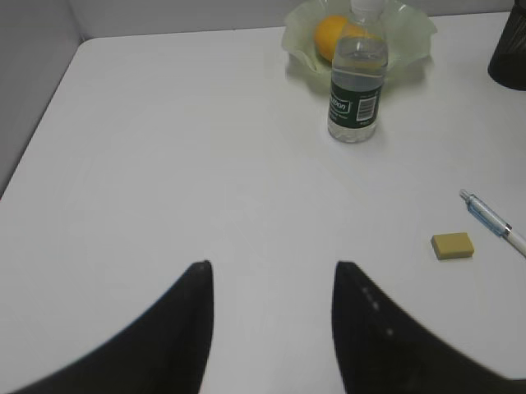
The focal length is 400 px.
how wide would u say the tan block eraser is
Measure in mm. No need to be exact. 24 mm.
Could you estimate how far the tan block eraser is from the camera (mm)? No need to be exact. 382 mm.
